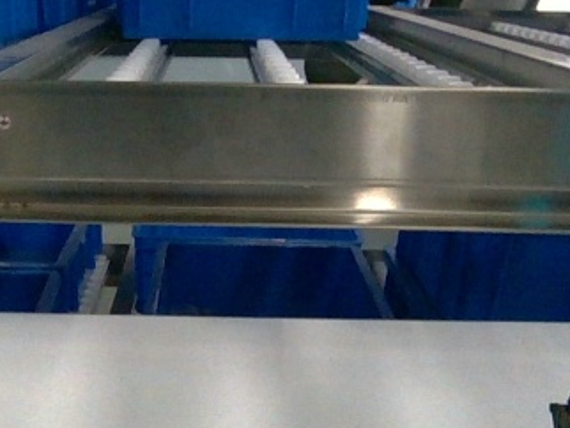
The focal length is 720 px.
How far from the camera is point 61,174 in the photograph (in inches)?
18.77

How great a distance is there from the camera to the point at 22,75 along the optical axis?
574mm

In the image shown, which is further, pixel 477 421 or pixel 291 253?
pixel 291 253

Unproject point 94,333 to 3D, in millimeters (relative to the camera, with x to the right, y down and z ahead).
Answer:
(-143, 90, 525)

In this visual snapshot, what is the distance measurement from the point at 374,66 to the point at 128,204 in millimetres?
458

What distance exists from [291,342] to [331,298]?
27.86 inches

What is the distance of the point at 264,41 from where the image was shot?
935 mm

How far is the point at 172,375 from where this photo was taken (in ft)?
1.607

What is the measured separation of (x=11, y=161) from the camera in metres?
0.468

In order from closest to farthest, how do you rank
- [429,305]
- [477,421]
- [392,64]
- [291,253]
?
[477,421] < [392,64] < [429,305] < [291,253]

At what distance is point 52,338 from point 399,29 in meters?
0.767

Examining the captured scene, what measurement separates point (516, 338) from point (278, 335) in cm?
18.2

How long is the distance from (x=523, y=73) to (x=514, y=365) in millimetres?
307

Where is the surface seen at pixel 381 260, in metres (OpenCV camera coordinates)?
(0.153, 0.077, 1.186)

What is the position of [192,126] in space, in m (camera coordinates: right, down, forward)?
(-0.062, -0.058, 0.478)

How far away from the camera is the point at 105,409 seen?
17.84 inches

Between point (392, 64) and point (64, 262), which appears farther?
point (64, 262)

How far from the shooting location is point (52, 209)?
0.486 m

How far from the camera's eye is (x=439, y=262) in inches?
37.67

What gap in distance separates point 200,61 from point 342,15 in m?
0.191

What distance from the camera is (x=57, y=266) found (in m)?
1.065

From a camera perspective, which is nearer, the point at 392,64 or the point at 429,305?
the point at 392,64

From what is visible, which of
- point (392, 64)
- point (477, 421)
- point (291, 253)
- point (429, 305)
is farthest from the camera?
point (291, 253)
